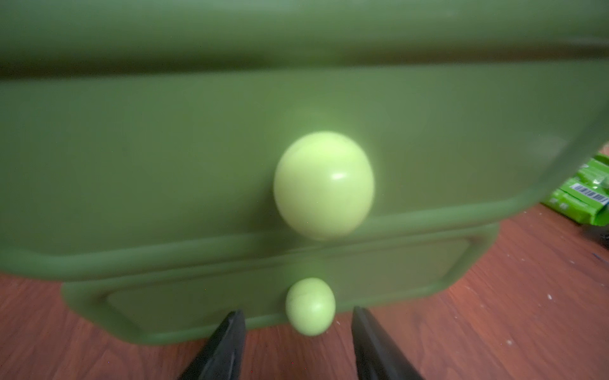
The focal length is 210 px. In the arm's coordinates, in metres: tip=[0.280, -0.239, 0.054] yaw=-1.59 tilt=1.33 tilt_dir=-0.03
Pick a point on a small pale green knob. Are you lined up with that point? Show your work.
Small pale green knob: at (309, 300)
Spot straight below the gripper: (301, 312)
Error right in the picture ≈ 0.003 m
Error up in the picture ≈ -0.001 m
Picture right, in the arm's axes = (cos(yaw), sin(yaw)) = (cos(-1.59), sin(-1.59)) = (-0.019, -1.000)
Picture up, in the arm's axes = (-sin(yaw), cos(yaw)) = (1.000, -0.019)
Move = error right × picture right + error up × picture up = 0.003 × (-0.019, -1.000) + (-0.001) × (1.000, -0.019) = (-0.001, -0.003) m
Goal = tip + move = (0.280, -0.239) + (-0.001, -0.003) = (0.279, -0.242) m
Distance to move = √((-0.001)² + (-0.003)²) = 0.003 m
Lined up (within 0.02 m)? 0.003 < 0.02, so yes
